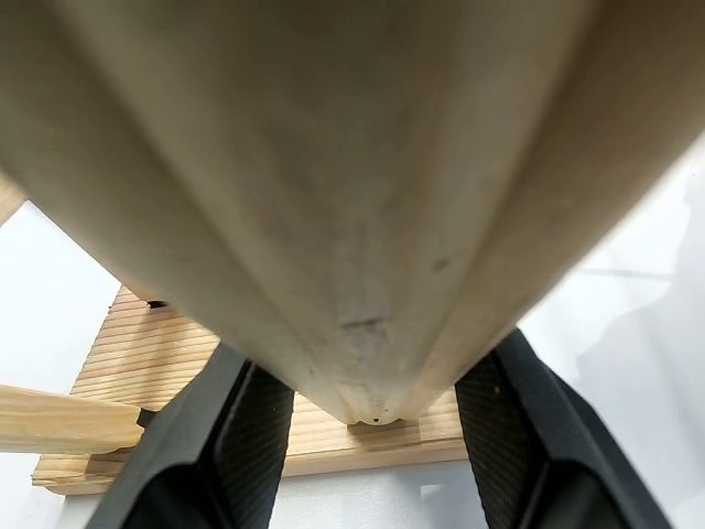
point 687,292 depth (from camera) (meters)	0.184
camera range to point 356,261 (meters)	0.040
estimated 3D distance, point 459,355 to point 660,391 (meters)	0.161
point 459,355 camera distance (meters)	0.063
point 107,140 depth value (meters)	0.029
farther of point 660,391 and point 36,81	point 660,391
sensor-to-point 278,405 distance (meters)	0.075
